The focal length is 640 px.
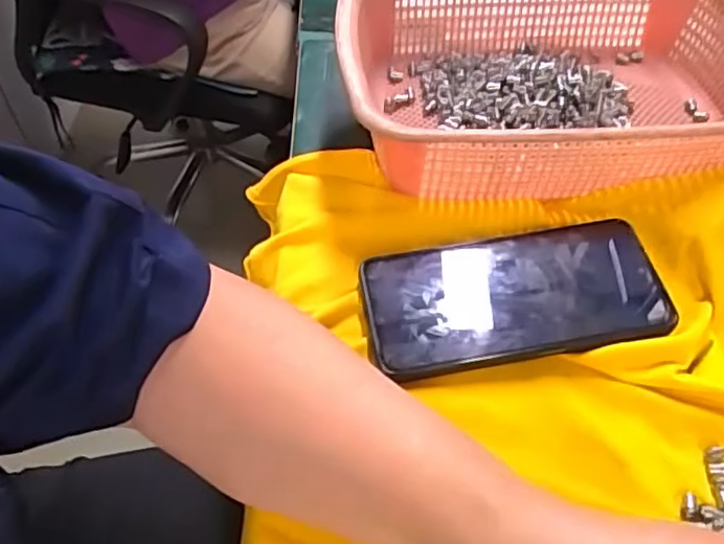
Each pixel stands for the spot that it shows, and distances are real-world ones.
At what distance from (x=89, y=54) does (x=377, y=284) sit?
37.94 inches

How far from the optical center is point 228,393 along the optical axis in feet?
0.85

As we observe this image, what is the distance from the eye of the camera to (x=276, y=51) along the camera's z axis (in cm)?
105.9

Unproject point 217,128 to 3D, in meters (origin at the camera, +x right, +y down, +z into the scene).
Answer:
(-0.330, -0.327, 1.463)

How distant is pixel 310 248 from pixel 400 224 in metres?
0.06

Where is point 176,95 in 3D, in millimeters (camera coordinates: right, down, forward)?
(-315, -299, 1090)

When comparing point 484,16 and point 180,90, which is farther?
point 180,90

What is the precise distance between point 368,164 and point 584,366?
0.19m

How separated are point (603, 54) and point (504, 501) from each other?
16.90 inches

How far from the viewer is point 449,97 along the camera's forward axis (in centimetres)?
46.8

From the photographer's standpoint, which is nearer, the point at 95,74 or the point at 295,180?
the point at 295,180

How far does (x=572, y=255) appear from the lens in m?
0.37

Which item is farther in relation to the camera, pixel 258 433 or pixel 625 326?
pixel 625 326

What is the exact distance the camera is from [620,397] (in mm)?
332

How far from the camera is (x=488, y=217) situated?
400mm

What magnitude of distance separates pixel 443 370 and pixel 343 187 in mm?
151

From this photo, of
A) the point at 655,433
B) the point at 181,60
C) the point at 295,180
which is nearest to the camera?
the point at 655,433

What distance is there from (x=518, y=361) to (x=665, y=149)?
0.16 metres

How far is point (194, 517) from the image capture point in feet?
1.51

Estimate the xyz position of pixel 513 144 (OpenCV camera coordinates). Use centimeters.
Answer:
(8.6, -7.3, 36.8)

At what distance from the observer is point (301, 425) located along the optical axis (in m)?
0.25

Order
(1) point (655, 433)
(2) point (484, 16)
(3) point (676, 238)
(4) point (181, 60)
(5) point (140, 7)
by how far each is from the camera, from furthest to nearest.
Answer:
(4) point (181, 60)
(5) point (140, 7)
(2) point (484, 16)
(3) point (676, 238)
(1) point (655, 433)

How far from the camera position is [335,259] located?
39.2 centimetres
